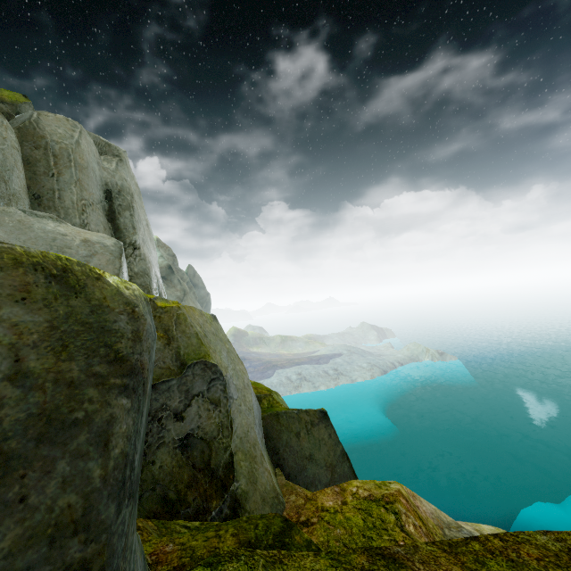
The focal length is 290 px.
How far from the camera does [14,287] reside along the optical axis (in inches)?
33.6

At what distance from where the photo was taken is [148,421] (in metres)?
7.47

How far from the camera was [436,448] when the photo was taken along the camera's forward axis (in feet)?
149

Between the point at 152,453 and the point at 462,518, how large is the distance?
133 feet

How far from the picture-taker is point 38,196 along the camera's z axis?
8.56m

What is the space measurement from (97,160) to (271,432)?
12.9 meters

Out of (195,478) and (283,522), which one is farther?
(195,478)

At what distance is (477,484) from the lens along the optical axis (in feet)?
120

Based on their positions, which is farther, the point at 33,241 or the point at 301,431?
the point at 301,431

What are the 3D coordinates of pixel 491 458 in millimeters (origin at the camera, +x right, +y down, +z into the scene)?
(29893, 25095, 41500)

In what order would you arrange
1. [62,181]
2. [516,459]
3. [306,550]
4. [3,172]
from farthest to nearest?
1. [516,459]
2. [62,181]
3. [3,172]
4. [306,550]

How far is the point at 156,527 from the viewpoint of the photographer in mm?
3240

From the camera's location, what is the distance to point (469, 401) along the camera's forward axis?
55062 millimetres

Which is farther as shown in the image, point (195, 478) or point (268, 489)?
point (268, 489)

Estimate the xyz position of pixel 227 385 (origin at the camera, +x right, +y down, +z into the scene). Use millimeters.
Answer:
(-1871, 3214, 9141)

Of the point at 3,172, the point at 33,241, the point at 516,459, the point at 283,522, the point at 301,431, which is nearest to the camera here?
the point at 283,522

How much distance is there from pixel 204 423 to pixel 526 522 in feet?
89.8

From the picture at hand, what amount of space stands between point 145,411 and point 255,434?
30.9 ft

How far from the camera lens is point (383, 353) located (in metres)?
69.8

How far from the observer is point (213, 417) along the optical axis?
8.53m

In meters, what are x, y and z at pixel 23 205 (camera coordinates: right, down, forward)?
(-6.71, -2.05, 7.32)

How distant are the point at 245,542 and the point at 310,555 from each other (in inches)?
80.5

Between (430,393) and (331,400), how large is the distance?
82.3ft
